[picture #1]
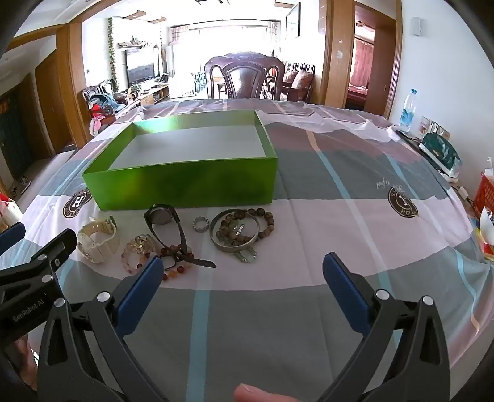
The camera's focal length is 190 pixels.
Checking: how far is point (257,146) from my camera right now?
Close to 36.0 cm.
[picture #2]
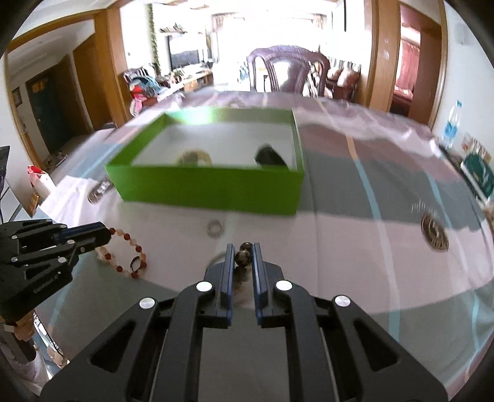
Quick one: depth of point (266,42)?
Roughly 390.7 cm from the viewpoint.
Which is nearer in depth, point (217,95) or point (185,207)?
Closer: point (185,207)
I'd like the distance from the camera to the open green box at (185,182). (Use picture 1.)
Approximately 22.7 cm.
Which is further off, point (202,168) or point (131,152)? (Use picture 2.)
point (131,152)
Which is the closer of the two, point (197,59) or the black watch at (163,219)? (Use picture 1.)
The black watch at (163,219) is in front.
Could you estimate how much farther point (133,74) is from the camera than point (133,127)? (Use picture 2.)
174.9 cm more distance.
